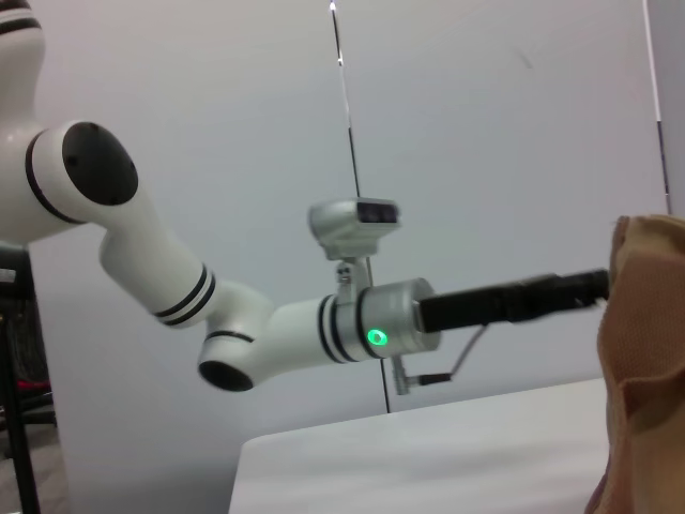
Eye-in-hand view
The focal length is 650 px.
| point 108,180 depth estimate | 46.3 centimetres. |
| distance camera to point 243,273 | 82.8 centimetres. |
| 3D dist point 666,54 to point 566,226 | 25.2 centimetres. |
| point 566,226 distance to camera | 86.9 centimetres. |
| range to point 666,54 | 84.3 centimetres. |
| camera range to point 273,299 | 83.3 centimetres. |
